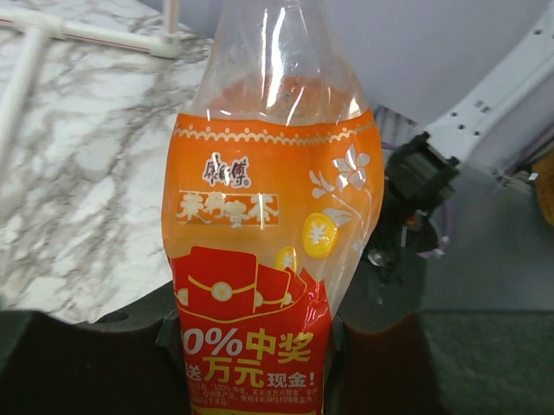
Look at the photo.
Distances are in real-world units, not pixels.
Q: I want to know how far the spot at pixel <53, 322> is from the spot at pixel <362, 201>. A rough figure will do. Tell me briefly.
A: I get 7 cm.
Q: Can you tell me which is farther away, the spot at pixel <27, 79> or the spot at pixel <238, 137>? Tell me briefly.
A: The spot at pixel <27, 79>, I'd say.
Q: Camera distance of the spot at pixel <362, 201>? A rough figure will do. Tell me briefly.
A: It's roughly 8 cm from the lens.
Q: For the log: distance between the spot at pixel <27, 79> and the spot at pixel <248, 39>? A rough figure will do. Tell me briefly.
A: Somewhere around 52 cm.
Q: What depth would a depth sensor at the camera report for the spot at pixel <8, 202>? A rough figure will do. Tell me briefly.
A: It's roughly 37 cm from the lens.
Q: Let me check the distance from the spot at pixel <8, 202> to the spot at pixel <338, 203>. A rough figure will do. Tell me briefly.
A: My estimate is 42 cm.
